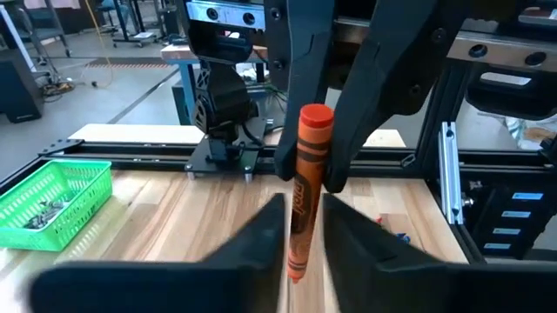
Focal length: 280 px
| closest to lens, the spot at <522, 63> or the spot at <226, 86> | spot at <522, 63> |
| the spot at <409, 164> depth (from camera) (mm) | 491 |
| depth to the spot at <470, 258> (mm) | 358 |
